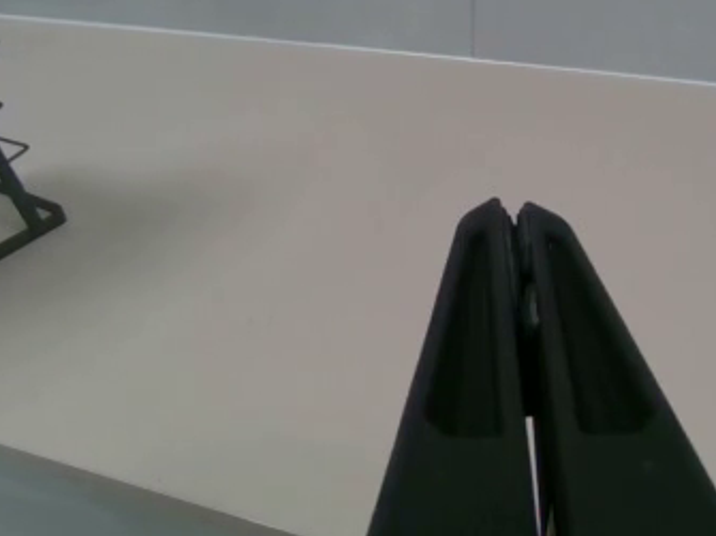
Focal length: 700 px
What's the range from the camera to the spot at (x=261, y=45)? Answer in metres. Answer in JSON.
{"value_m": 0.75}

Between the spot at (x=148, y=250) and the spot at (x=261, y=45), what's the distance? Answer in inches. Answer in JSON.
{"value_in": 13}

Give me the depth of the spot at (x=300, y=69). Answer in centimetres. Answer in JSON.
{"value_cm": 69}

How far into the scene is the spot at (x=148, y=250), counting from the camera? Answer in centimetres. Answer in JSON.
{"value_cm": 51}

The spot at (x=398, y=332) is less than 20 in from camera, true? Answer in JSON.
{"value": true}

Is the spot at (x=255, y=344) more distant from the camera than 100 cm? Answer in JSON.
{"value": false}

